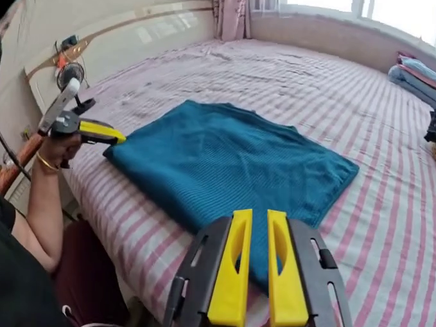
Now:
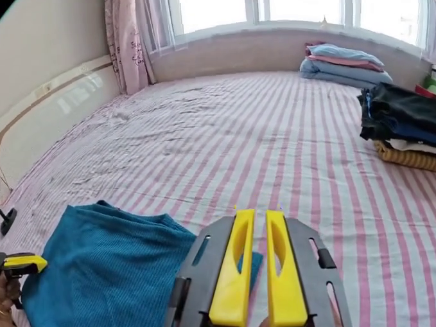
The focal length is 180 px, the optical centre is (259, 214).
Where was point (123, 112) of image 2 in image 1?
[223, 53]
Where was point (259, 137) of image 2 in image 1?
[354, 110]
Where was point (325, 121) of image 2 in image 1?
[401, 119]
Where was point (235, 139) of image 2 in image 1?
[336, 104]
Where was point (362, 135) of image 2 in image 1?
[426, 137]
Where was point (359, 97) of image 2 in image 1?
[431, 112]
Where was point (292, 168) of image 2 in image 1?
[376, 135]
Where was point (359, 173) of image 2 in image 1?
[417, 157]
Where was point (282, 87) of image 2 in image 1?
[372, 80]
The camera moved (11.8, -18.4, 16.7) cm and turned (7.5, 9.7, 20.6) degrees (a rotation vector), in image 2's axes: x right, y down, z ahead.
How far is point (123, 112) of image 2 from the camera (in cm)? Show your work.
Same point in image 1: (223, 53)
Lens distortion: too large to triangulate
Depth by eye: about 100.1 cm
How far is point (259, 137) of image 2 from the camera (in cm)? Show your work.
Same point in image 1: (354, 110)
Lens distortion: too large to triangulate
Depth by eye: about 51.2 cm
